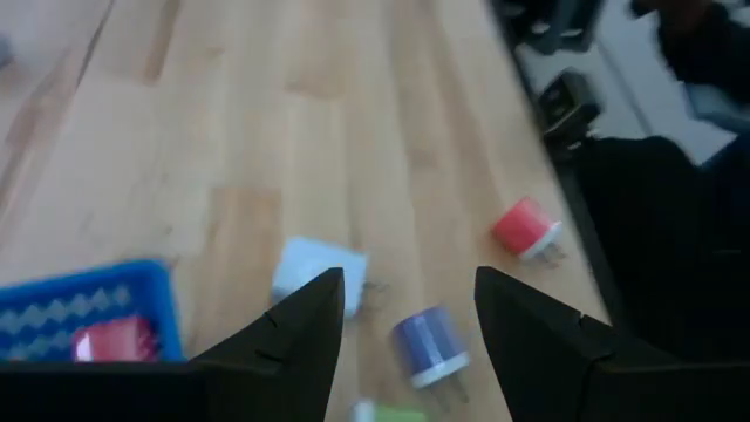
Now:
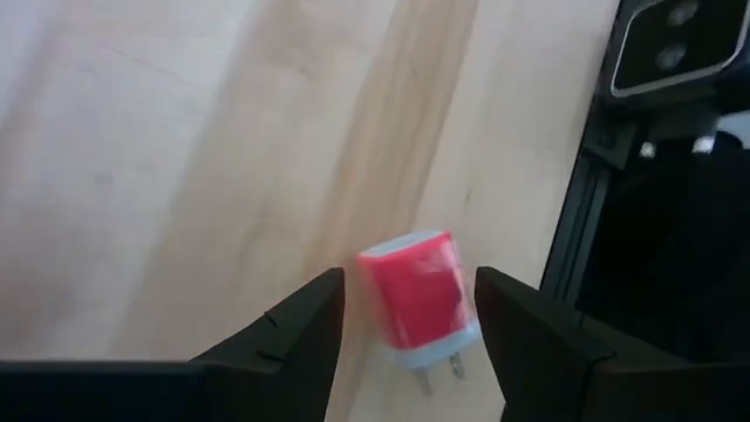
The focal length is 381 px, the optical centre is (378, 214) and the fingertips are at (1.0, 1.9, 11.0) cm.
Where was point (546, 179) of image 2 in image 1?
[544, 180]
